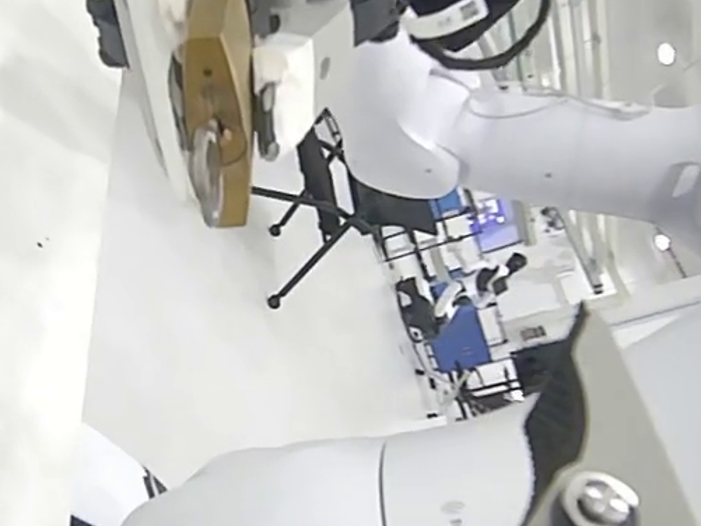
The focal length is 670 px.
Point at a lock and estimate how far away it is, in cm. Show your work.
Position in the image: (213, 83)
Endpoints: (180, 95), (250, 94)
Size in the image = √((250 − 180)² + (95 − 94)²) = 70 px
Actual size ≈ 1.4 cm
Depth = focal length × actual size / size in the image = 670 × 1.4 / 70 = 13.4 cm
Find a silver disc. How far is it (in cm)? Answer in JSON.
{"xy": [209, 154], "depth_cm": 13.8}
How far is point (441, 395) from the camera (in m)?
5.231
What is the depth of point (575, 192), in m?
0.537
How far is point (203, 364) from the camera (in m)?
2.147
